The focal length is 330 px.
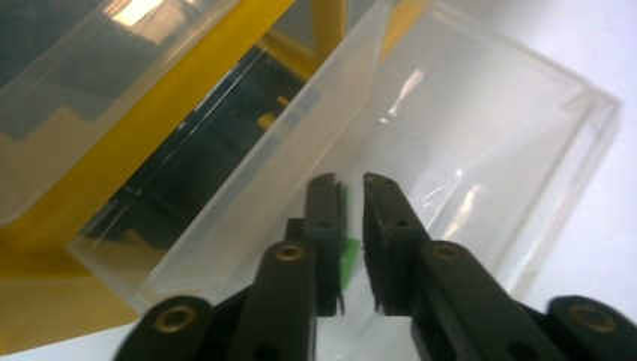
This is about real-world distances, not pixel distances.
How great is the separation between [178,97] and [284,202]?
110 mm

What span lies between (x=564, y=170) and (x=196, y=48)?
0.205 metres

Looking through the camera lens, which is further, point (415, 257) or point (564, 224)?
point (564, 224)

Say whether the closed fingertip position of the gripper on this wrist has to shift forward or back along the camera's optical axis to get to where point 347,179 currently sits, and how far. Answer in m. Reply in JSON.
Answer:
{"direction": "forward", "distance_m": 0.075}

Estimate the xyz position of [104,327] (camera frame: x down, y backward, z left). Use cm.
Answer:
(4.7, -10.3, 6.8)

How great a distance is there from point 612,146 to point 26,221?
26.6 cm

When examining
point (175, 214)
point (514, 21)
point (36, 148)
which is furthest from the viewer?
point (514, 21)

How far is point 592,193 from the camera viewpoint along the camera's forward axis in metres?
0.183

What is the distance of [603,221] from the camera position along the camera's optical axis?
17.9 centimetres

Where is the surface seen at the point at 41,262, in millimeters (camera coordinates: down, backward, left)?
(18, -70, 60)

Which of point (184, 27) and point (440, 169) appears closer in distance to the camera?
point (184, 27)

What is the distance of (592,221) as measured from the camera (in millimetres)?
179

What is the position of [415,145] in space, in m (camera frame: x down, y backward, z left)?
(-0.020, -0.192, -0.058)

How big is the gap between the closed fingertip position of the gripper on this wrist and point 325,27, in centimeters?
8.1

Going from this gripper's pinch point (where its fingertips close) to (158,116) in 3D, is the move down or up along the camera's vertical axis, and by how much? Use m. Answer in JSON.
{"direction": "up", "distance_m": 0.022}

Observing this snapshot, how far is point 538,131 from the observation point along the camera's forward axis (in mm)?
193

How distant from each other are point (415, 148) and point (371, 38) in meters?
0.066

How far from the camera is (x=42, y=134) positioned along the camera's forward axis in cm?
6.5

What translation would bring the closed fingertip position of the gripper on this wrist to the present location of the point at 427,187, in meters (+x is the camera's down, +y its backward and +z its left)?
(-0.002, -0.073, -0.052)

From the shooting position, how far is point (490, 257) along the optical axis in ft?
0.573

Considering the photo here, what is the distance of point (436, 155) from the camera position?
0.190 m

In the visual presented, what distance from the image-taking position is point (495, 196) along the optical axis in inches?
7.22

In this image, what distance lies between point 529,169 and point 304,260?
0.576 ft

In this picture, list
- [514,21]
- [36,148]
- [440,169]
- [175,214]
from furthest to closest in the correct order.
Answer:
[514,21]
[440,169]
[175,214]
[36,148]

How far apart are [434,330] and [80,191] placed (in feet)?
0.266

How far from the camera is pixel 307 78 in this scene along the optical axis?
183 millimetres

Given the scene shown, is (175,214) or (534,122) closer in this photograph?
(175,214)
